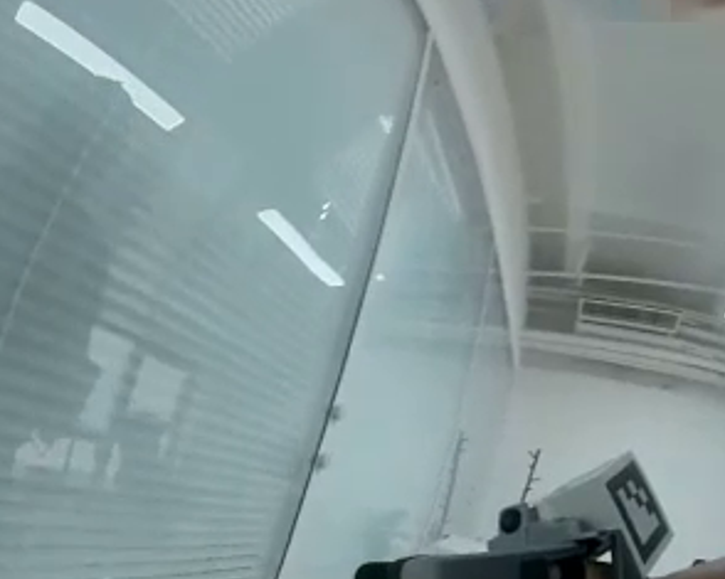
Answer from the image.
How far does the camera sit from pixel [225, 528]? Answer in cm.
44.8 cm
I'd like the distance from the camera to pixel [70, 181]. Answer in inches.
12.0 in
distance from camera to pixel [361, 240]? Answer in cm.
77.6 cm
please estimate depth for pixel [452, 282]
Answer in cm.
135.3 cm
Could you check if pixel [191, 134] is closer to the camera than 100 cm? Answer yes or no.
Yes
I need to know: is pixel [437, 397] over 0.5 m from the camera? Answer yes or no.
Yes
